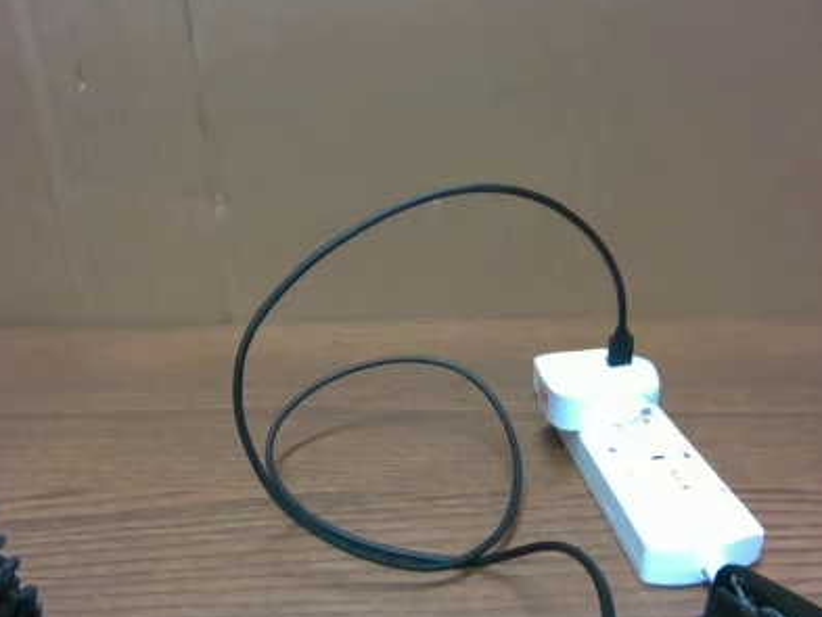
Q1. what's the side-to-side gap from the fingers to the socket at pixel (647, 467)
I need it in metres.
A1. right by 0.147

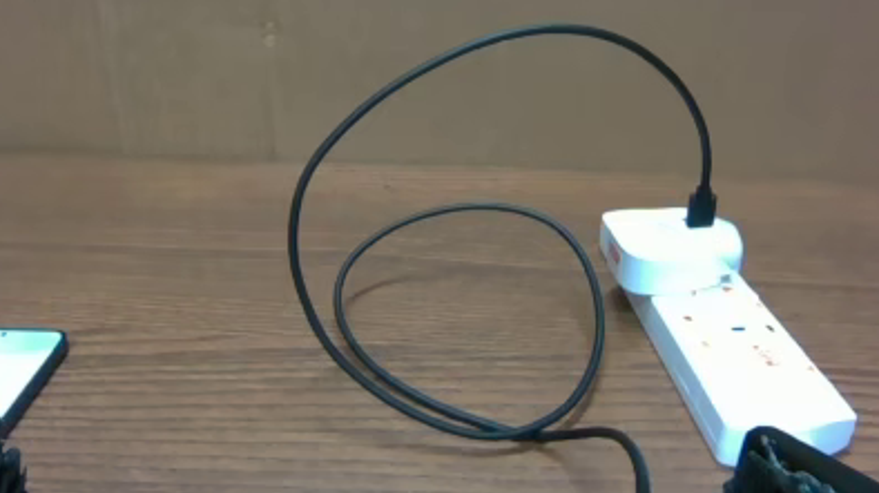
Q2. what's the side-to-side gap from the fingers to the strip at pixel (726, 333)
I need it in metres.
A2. right by 0.173

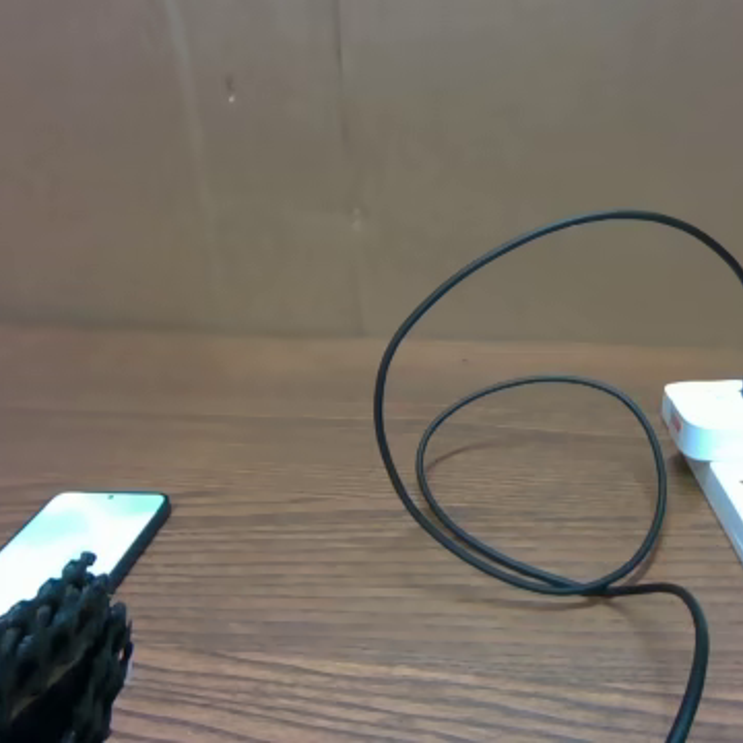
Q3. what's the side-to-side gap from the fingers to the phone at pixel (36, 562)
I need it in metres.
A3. left by 0.232

